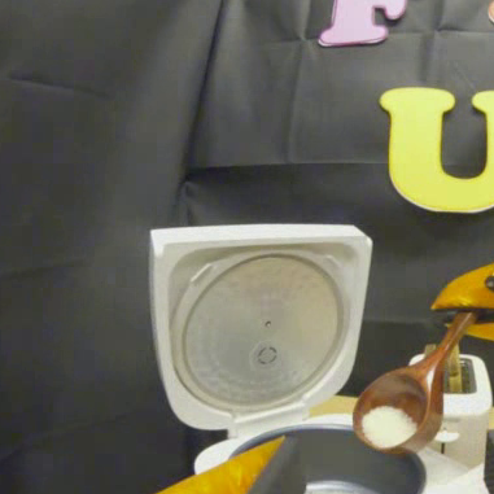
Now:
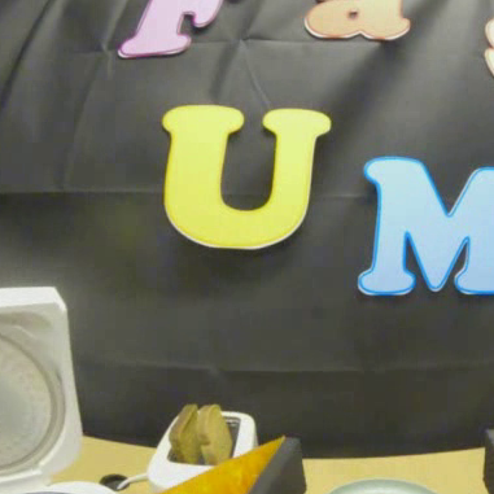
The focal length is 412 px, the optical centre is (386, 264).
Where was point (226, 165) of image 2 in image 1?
[443, 139]
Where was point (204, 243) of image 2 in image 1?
[428, 207]
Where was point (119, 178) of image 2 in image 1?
[344, 151]
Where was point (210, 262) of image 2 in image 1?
[428, 226]
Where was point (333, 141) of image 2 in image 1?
out of view
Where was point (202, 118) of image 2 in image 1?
[417, 99]
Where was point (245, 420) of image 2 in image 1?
[476, 362]
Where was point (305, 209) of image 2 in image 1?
out of view
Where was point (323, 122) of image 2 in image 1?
out of view
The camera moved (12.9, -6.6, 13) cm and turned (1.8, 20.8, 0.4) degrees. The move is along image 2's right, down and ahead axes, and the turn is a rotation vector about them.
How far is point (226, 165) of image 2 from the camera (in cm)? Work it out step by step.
Match in image 1: (443, 139)
Lens distortion: too large to triangulate
Depth ≈ 80.2 cm
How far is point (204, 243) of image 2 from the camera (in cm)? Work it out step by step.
Match in image 1: (428, 207)
Lens distortion: too large to triangulate
Depth ≈ 78.9 cm
